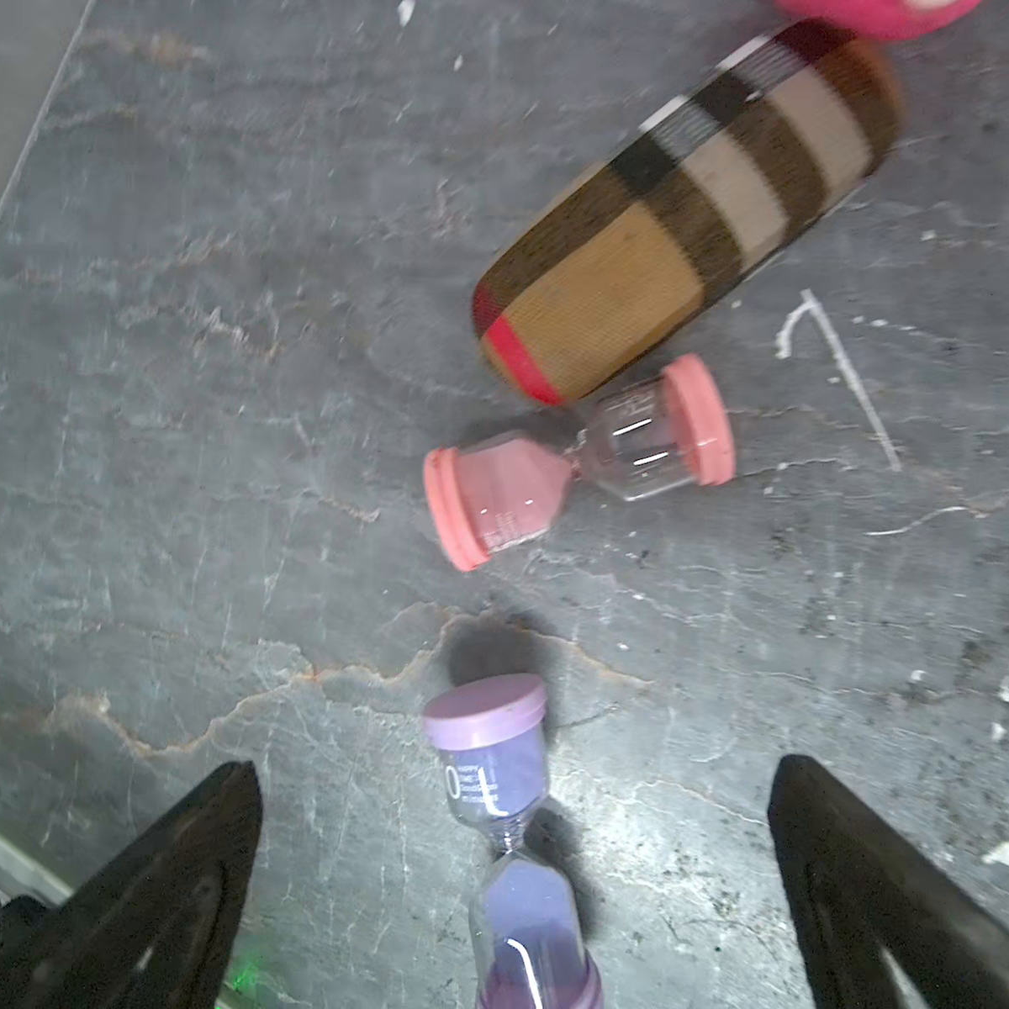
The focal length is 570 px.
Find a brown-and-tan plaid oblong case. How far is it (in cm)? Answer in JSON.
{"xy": [747, 155], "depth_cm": 18.2}
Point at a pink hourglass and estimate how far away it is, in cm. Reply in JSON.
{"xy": [652, 439], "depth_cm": 18.7}
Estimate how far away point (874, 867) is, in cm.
6.7
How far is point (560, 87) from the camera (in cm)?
23.4
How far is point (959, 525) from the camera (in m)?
0.201
